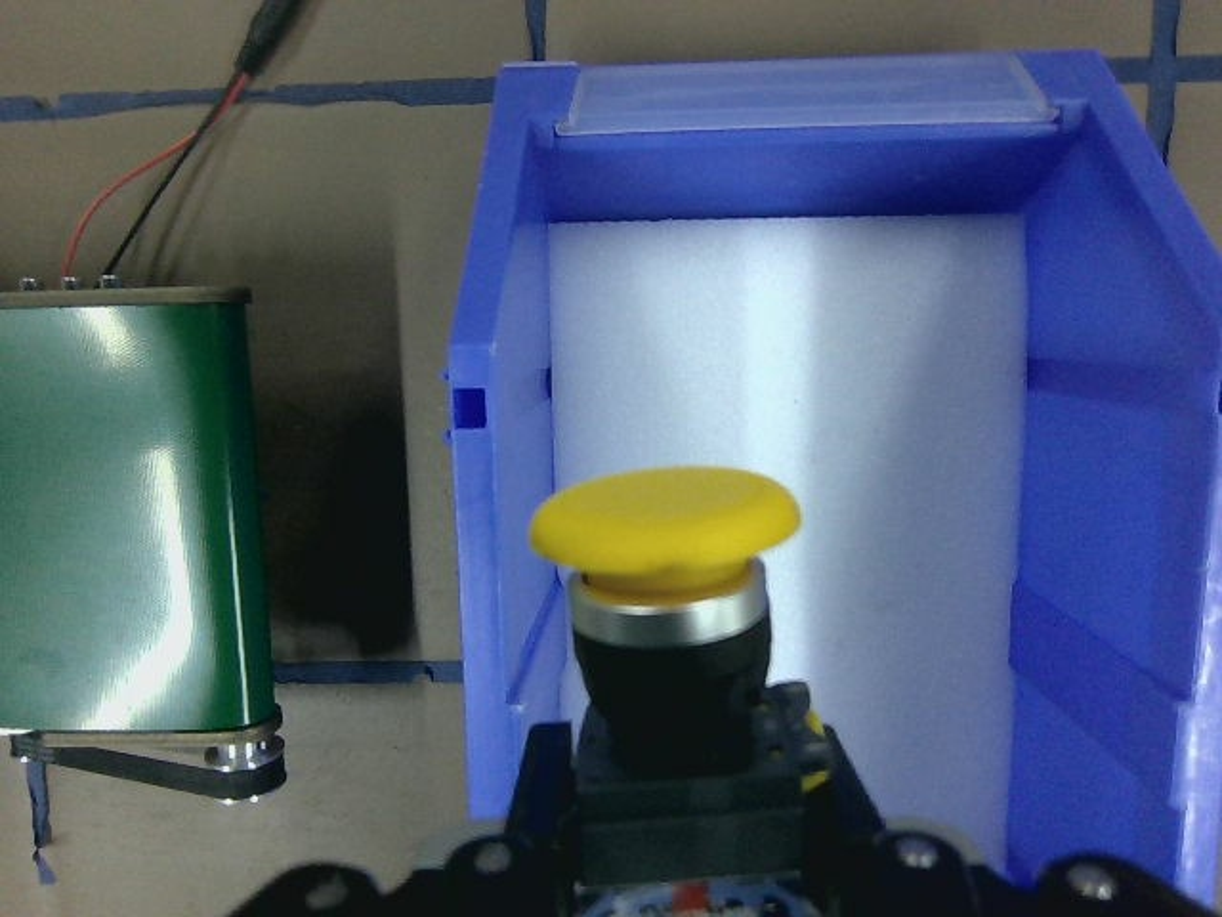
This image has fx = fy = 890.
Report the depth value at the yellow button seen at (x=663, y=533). 4.9 inches, roughly.
